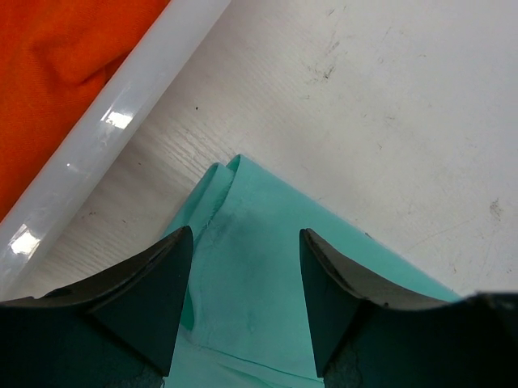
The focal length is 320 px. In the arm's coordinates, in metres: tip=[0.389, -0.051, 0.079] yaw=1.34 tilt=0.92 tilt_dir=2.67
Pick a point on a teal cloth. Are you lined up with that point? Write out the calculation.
Teal cloth: at (259, 267)
Spot straight below the gripper: (223, 223)
Gap right in the image ≈ 0.025 m
Gap up in the image ≈ -0.030 m
Image right, in the arm's axes = (cos(yaw), sin(yaw)) = (cos(1.34), sin(1.34)) = (0.229, 0.973)
Image up, in the arm's axes = (-sin(yaw), cos(yaw)) = (-0.973, 0.229)
Move = gap right · image right + gap up · image up = 0.025 · (0.229, 0.973) + (-0.030) · (-0.973, 0.229) = (0.035, 0.017) m
New position = tip + move = (0.389, -0.051) + (0.035, 0.017) = (0.424, -0.034) m
Distance to move = √(0.035² + 0.017²) = 0.039 m
Lined up (within 0.02 m)? 0.039 ≥ 0.02, so no
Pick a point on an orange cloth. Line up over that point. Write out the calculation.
Orange cloth: at (57, 73)
Spot straight below the gripper: (223, 223)
Gap right in the image ≈ -0.072 m
Gap up in the image ≈ 0.059 m
Image right, in the arm's axes = (cos(yaw), sin(yaw)) = (cos(1.34), sin(1.34)) = (0.229, 0.973)
Image up, in the arm's axes = (-sin(yaw), cos(yaw)) = (-0.973, 0.229)
Move = gap right · image right + gap up · image up = -0.072 · (0.229, 0.973) + 0.059 · (-0.973, 0.229) = (-0.074, -0.057) m
New position = tip + move = (0.389, -0.051) + (-0.074, -0.057) = (0.315, -0.108) m
Distance to move = √((-0.074)² + (-0.057)²) = 0.093 m
Already lined up (within 0.02 m)? 0.093 ≥ 0.02, so no
